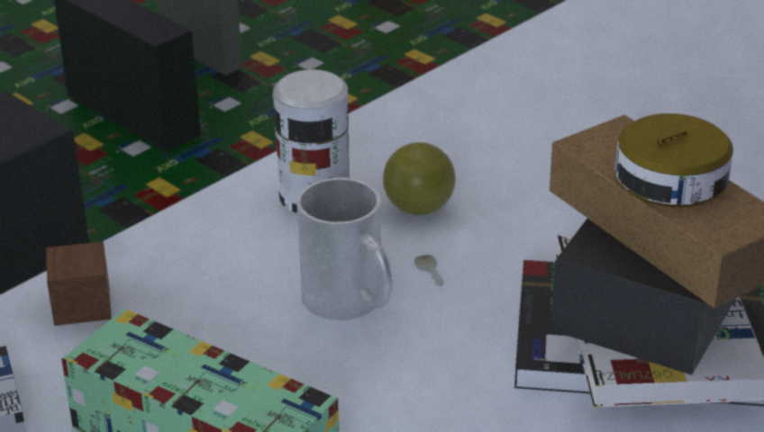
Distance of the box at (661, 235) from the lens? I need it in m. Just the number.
1.13
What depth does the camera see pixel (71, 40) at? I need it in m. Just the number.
3.36
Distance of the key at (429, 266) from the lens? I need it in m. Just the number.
1.33
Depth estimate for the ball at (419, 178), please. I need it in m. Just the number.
1.36
